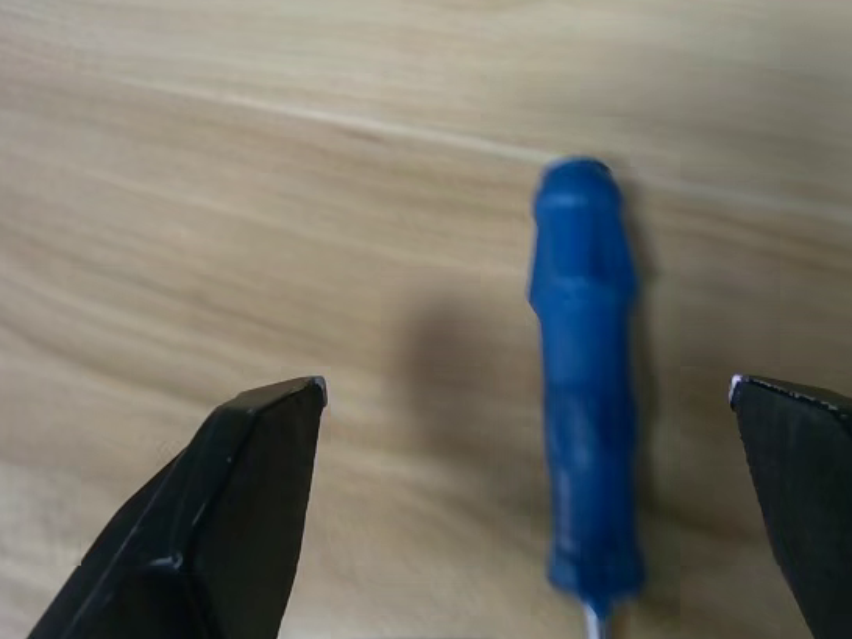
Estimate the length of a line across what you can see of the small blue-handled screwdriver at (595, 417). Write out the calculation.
True size ≈ 1.7 cm
Edge pixels: (545, 419), (635, 417)
Apparent size = √((635 - 545)² + (419 - 417)²) = 90 px
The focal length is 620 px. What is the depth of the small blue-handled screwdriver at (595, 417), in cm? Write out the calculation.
Depth = focal length × true size / apparent size = 620 × 1.7 / 90 = 11.7 cm
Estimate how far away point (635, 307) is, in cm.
13.6
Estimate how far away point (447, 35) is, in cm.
16.3
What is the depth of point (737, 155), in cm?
14.4
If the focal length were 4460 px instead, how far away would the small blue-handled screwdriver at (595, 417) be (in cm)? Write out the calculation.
Depth = focal length × true size / apparent size = 4460 × 1.7 / 90 = 84.2 cm
